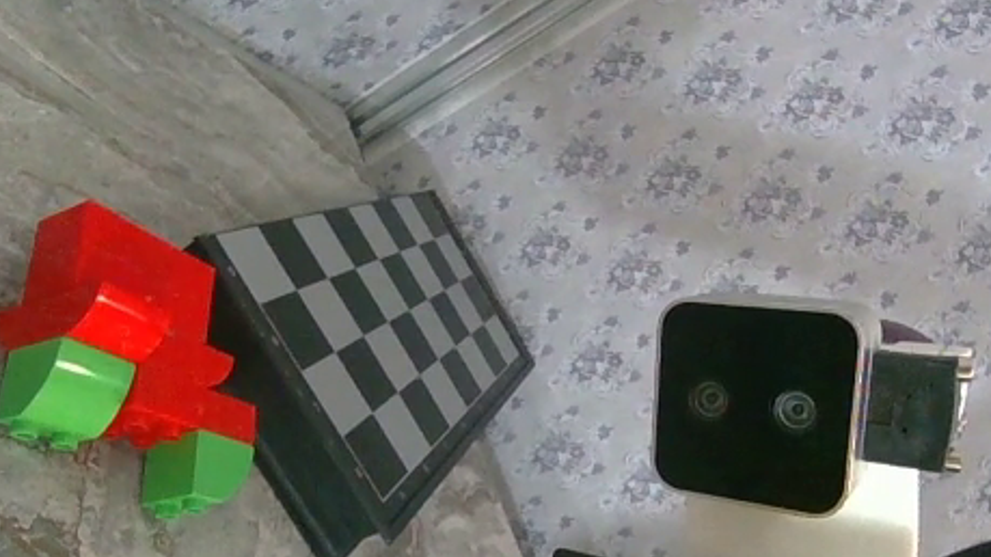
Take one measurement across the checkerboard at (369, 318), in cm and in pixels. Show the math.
Actual size ≈ 17.7 cm
Edges: (315, 215), (448, 465)
Apparent size = √((448 - 315)² + (465 - 215)²) = 283 px
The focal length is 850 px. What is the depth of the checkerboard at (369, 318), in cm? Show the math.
Distance from the camera = focal length × actual size / apparent size = 850 × 17.7 / 283 = 53.2 cm
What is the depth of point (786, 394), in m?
0.170
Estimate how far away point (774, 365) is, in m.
0.171
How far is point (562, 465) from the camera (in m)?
0.761
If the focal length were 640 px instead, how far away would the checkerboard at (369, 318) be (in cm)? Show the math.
Distance from the camera = focal length × actual size / apparent size = 640 × 17.7 / 283 = 40.0 cm
